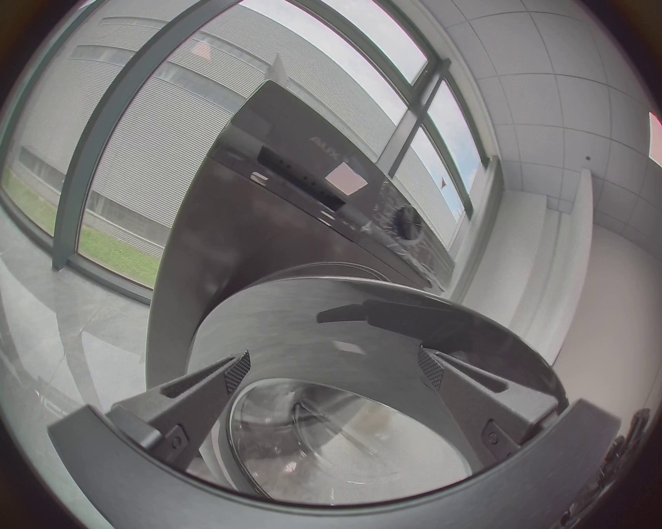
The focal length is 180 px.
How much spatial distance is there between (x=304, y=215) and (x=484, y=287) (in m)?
2.663

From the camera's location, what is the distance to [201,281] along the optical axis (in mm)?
184

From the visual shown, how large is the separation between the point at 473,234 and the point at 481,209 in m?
0.336

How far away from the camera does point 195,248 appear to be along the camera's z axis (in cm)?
17.1

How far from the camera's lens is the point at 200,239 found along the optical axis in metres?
0.170

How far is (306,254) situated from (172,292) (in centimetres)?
17.5

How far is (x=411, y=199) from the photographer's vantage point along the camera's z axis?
1320 mm

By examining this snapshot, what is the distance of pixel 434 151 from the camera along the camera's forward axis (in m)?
1.293

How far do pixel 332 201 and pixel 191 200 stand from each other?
0.165 metres

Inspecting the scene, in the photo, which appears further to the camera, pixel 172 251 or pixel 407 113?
pixel 407 113

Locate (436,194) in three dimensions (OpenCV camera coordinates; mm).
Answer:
(1004, -659, 1481)

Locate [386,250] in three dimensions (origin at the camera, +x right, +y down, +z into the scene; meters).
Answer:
(0.093, -0.022, 0.288)

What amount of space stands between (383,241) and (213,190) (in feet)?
0.797

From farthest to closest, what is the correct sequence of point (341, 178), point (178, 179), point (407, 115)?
point (407, 115), point (178, 179), point (341, 178)

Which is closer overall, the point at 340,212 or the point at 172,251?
the point at 172,251

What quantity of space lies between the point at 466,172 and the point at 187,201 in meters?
2.497

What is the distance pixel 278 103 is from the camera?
0.153 m

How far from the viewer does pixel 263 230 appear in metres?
0.199

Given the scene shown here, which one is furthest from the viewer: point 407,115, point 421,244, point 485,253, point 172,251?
point 485,253

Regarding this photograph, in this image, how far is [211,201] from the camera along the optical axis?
16.3 cm

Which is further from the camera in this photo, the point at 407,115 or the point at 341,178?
the point at 407,115

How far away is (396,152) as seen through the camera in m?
1.002

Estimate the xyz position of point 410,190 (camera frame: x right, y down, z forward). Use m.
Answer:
(0.639, -0.585, 1.289)
